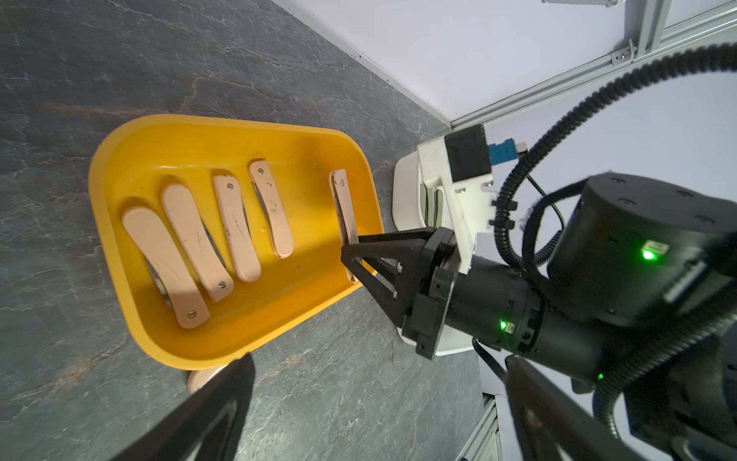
The spot at pixel (645, 220) has a depth from the camera of 111 mm.
A straight line from the spot at pixel (198, 325) to the spot at pixel (210, 285) would be 31 mm long.
Between the spot at pixel (638, 108) and the spot at pixel (299, 312), the more distant from the lens is the spot at pixel (638, 108).
Between the spot at pixel (475, 313) and the spot at pixel (198, 325), the lens is nearest to the spot at pixel (475, 313).
The z-distance from the camera to the spot at pixel (643, 184) is 136 mm.
The distance between the camera and the spot at pixel (210, 285) comes out to 225 mm.
A straight line from the spot at pixel (645, 220) to the spot at pixel (638, 108) would be 657 mm long.
